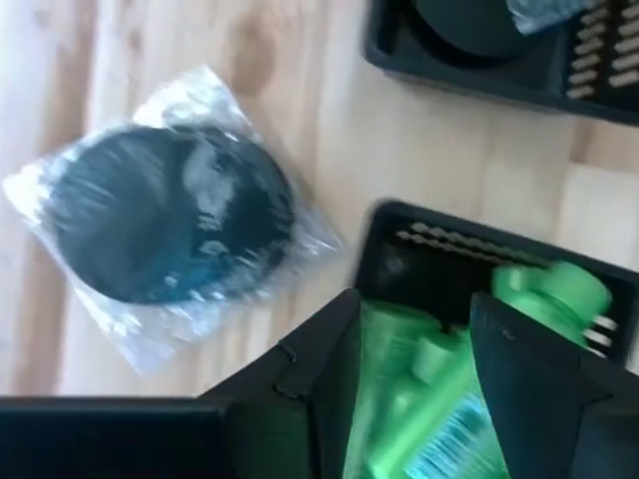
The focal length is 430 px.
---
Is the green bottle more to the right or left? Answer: right
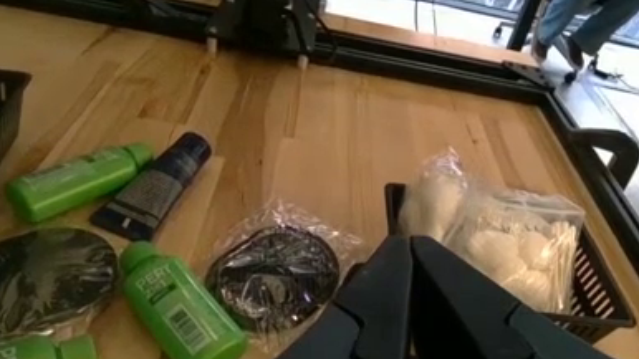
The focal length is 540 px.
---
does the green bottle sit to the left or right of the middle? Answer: left
